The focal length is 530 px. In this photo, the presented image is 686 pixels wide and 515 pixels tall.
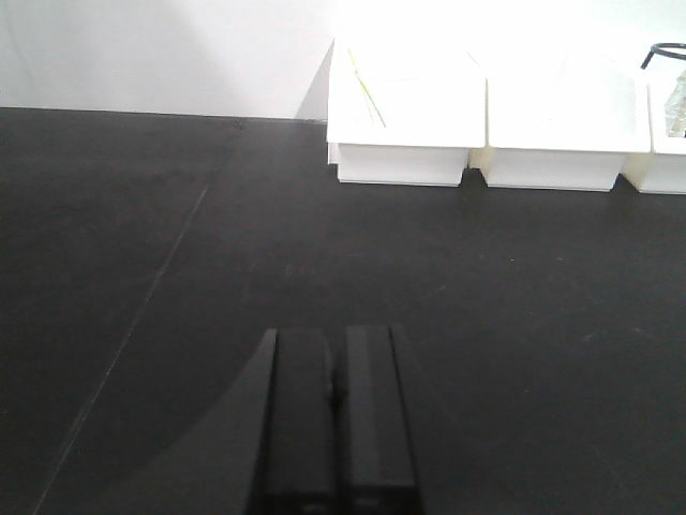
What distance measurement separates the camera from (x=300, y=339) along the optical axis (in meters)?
0.108

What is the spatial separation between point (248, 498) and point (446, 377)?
279 mm

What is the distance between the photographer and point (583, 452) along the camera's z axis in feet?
0.929

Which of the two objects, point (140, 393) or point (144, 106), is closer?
point (140, 393)

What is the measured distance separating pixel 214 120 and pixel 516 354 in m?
0.515

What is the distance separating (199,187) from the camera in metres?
0.537

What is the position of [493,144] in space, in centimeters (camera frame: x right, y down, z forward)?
(15.4, -8.5, 50.8)

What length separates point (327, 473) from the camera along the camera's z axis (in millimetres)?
75

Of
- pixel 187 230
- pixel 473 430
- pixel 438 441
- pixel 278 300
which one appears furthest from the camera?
pixel 187 230

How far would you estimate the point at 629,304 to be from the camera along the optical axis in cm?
39.6

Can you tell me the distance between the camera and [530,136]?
20.18 inches

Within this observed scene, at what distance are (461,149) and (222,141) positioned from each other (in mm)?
291

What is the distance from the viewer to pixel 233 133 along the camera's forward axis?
671 millimetres

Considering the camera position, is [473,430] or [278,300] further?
[278,300]

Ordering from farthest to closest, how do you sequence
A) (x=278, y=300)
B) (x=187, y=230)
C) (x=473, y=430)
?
(x=187, y=230)
(x=278, y=300)
(x=473, y=430)

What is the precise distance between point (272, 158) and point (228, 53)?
0.625 feet

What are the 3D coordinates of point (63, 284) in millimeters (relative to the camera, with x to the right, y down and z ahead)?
(-196, 38, 392)

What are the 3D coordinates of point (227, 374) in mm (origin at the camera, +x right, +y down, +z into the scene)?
(-62, 85, 319)

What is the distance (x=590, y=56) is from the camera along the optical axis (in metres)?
0.653

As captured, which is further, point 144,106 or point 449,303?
point 144,106

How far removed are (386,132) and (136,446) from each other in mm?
352

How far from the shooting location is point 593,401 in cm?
31.3
